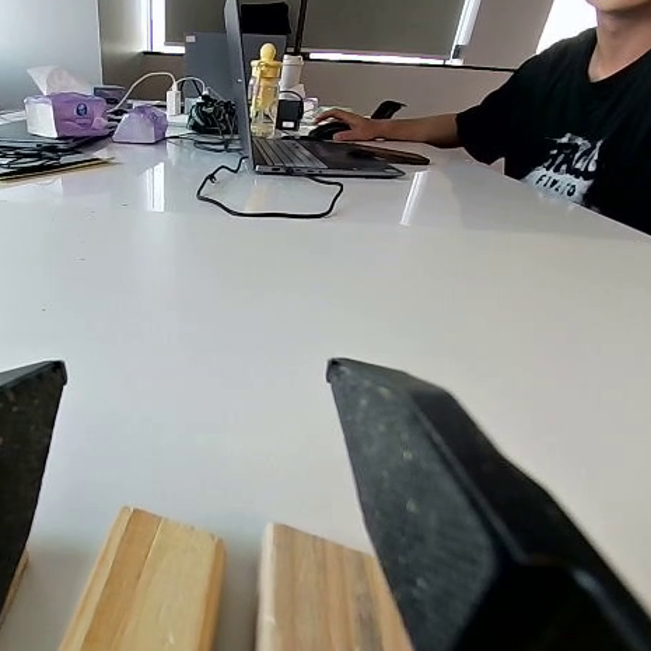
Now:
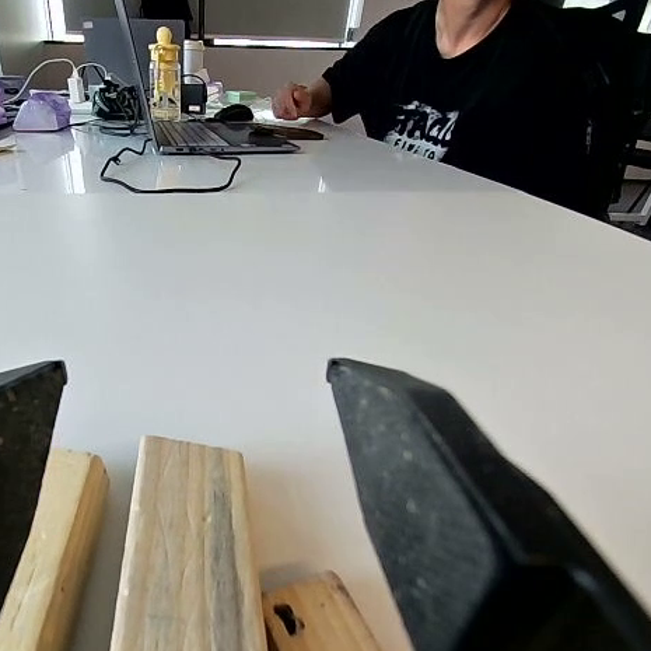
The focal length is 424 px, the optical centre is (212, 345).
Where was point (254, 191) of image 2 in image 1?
[352, 218]
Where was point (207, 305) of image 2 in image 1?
[307, 352]
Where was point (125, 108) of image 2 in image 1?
[220, 123]
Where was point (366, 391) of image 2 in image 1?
on the gripper
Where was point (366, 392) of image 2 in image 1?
on the gripper
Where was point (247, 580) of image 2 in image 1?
out of view
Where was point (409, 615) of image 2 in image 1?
on the gripper
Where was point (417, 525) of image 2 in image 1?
on the gripper
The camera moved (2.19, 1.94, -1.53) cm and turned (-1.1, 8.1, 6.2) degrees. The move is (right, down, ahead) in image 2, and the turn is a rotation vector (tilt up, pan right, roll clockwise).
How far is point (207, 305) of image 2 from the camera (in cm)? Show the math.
Same point in image 1: (307, 352)
Lens distortion: small
With the camera's turn undone = (307, 352) rotated by (1.1, -8.1, -6.2) degrees = (245, 337)
Parallax in x = 245 - 207 = 38 px
Pixels from centre = 245 - 212 = 33 px
Depth = (focal length · move right - pixels from centre · move ahead) / parallax = (424 · 2.19 - 33 · (-1.53)) / 38 = (928.56 - (-50.49)) / 38 = 979.05 / 38 = 25.8 cm
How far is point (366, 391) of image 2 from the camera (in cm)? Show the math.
Same point in image 1: it moves with the camera, so can't triangulate
Depth by eye ≈ 8.3 cm
